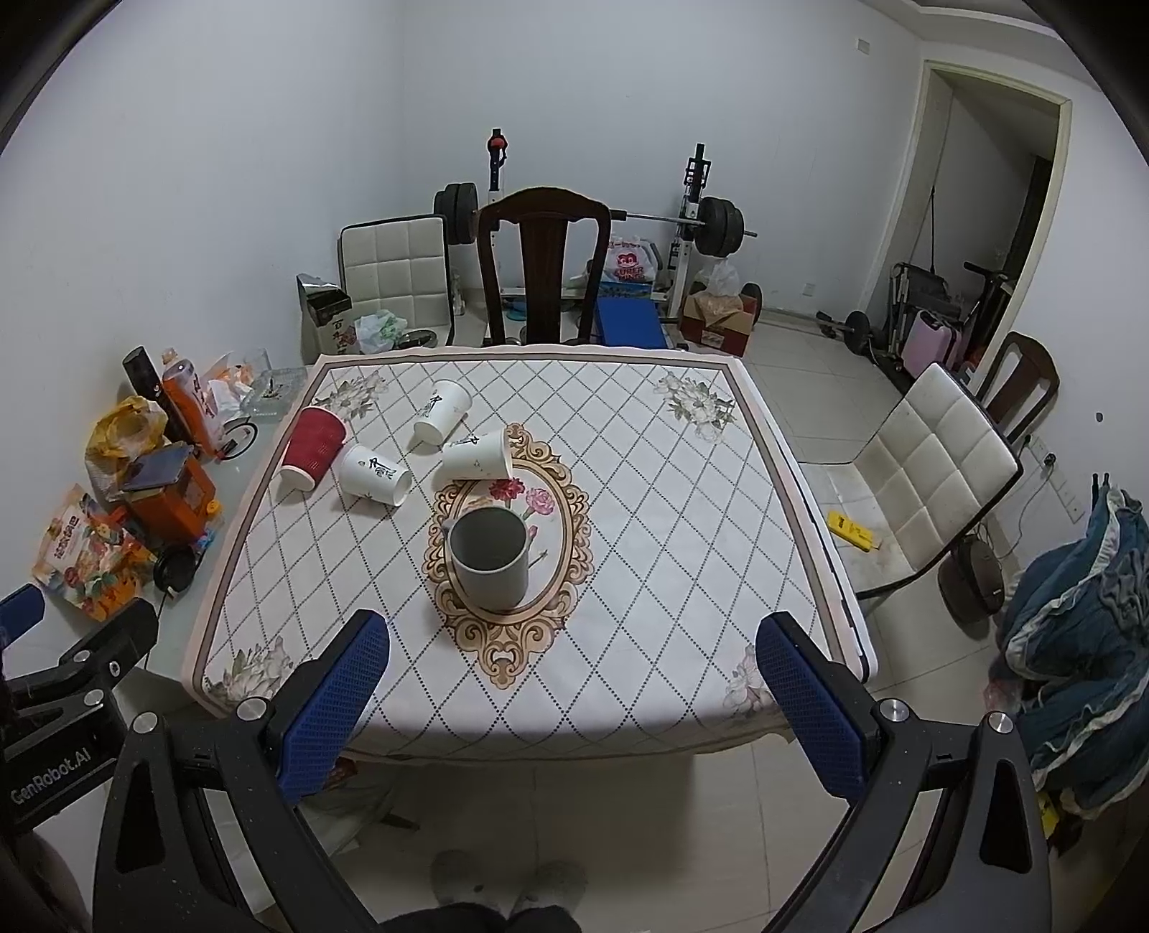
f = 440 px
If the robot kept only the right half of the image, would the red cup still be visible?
No
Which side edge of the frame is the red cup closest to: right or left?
Left
